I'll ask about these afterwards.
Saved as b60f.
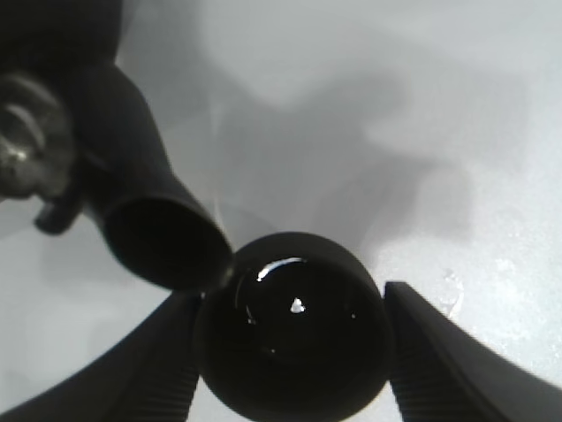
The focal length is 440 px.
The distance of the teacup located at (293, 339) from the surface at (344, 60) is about 0.09 metres.
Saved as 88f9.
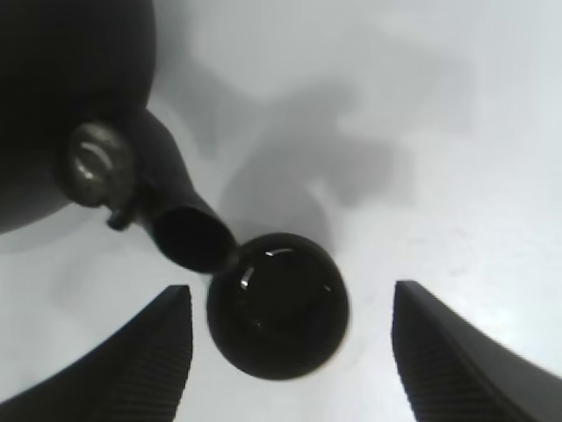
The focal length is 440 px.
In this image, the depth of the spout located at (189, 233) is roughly 0.10 metres.
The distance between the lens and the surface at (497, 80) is 0.17 metres.
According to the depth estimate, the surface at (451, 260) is 0.18 metres from the camera.
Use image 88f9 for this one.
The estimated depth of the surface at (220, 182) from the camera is 0.18 metres.
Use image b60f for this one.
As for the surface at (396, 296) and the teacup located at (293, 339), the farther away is the teacup located at (293, 339).
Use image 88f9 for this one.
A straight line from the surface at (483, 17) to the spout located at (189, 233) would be 0.14 metres long.
